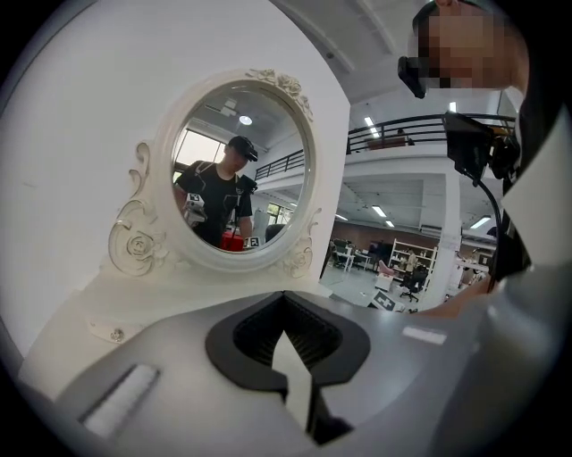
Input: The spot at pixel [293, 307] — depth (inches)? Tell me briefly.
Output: Looks like 4 in.
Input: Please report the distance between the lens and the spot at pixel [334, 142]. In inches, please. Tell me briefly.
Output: Estimated at 24 in.
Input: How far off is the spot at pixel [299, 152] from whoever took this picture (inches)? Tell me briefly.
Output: 20 in, roughly.
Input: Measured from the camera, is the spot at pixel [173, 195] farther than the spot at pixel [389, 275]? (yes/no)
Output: no
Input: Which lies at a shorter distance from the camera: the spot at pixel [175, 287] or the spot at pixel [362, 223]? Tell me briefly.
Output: Looks like the spot at pixel [175, 287].
